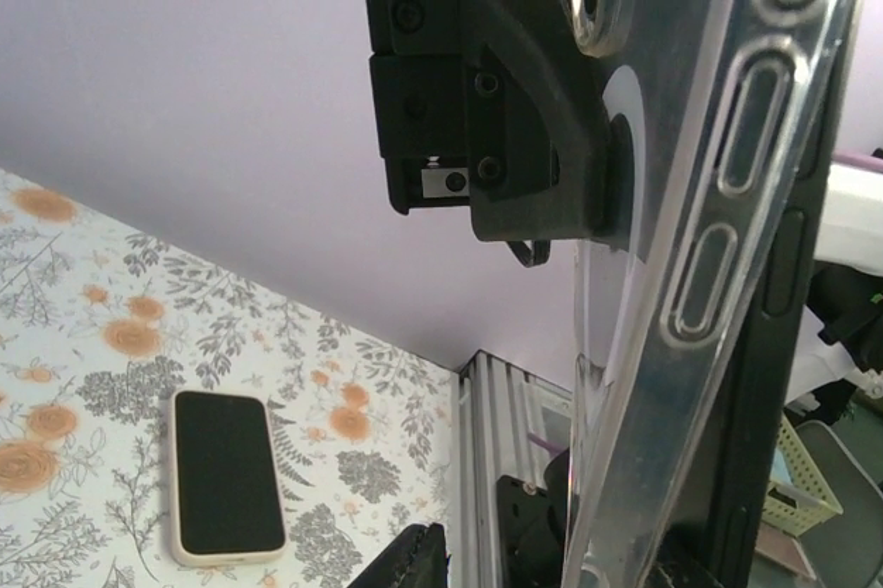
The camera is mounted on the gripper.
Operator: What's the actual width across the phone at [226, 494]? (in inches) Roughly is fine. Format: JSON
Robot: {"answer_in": 3}
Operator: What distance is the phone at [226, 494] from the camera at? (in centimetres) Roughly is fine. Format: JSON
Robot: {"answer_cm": 44}
